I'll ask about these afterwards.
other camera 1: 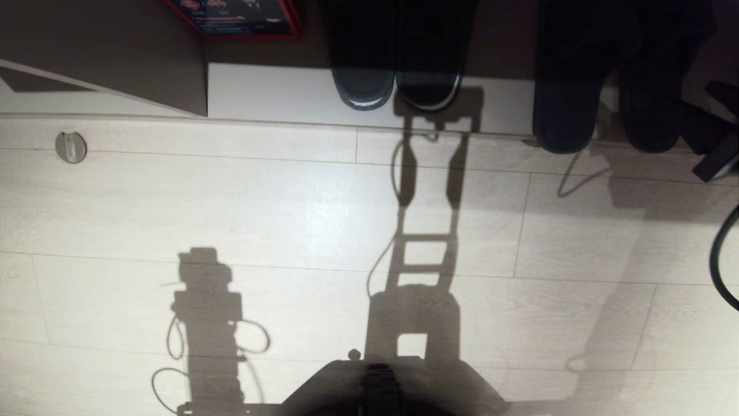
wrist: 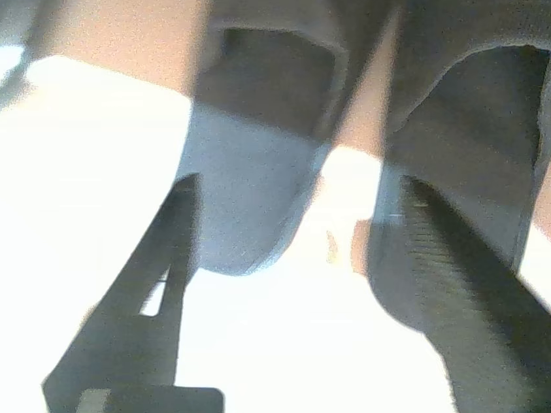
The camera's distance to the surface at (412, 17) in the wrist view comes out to 0.229 m.
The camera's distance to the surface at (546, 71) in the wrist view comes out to 0.219 m.
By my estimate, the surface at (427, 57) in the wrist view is 0.219 m from the camera.
